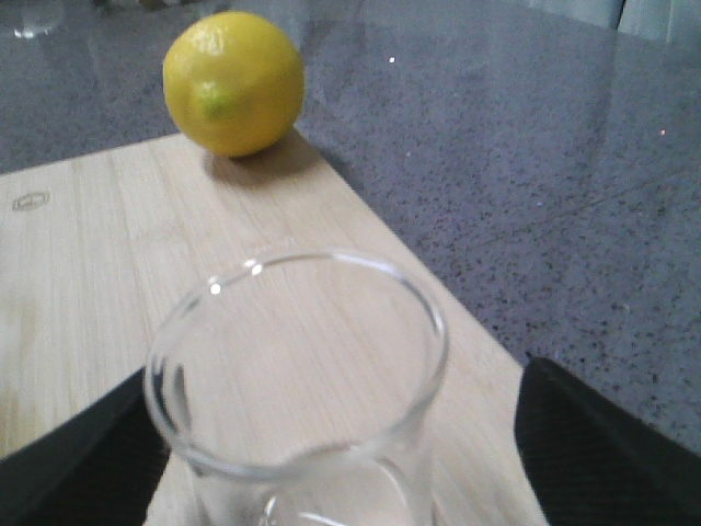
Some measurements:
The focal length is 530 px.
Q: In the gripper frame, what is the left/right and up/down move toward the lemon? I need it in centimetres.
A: It needs 4.9 centimetres to the left and 6.3 centimetres up.
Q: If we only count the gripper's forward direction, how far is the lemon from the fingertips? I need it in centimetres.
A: About 14.1 centimetres along the axis.
